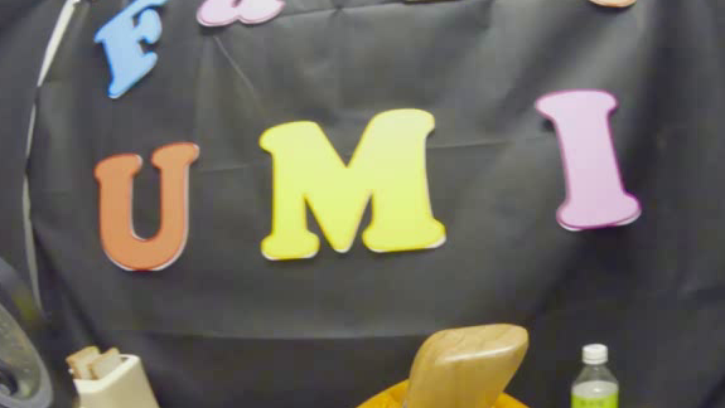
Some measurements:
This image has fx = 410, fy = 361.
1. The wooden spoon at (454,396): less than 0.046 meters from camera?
no
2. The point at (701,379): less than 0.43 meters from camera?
no
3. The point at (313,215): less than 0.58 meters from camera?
no
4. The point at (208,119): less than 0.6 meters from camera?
no
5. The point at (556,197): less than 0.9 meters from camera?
yes
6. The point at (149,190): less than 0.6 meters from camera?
no
